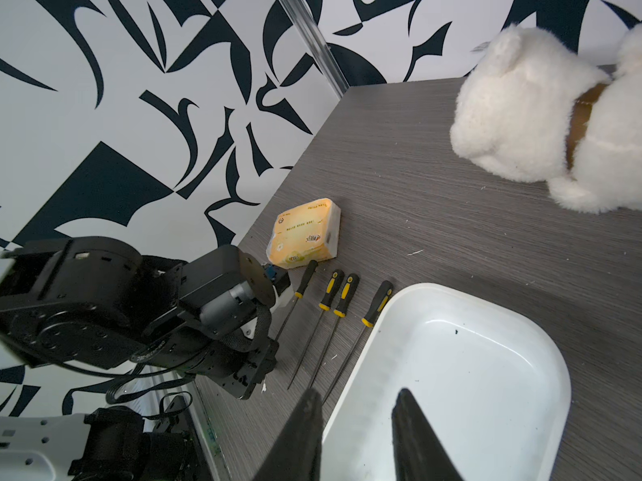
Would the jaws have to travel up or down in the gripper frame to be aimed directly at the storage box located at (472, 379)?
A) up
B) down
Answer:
B
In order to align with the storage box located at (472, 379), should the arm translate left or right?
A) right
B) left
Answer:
A
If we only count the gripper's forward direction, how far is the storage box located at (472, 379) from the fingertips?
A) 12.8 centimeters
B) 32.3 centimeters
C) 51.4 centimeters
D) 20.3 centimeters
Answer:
A
